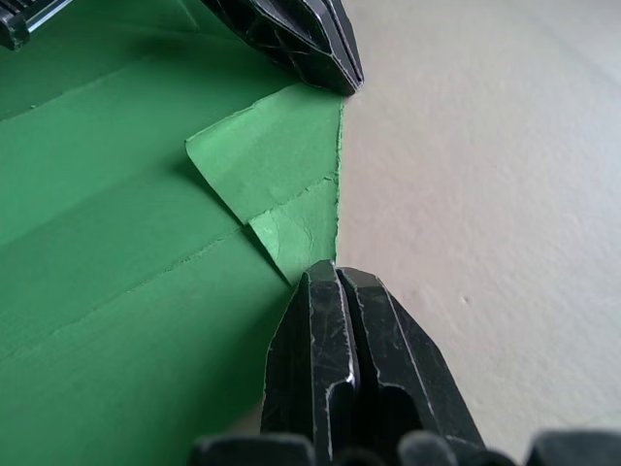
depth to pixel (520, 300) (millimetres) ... 101
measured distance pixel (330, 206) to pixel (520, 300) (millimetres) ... 59
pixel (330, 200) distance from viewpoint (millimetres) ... 117
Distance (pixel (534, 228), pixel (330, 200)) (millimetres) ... 62
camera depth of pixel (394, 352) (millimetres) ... 64
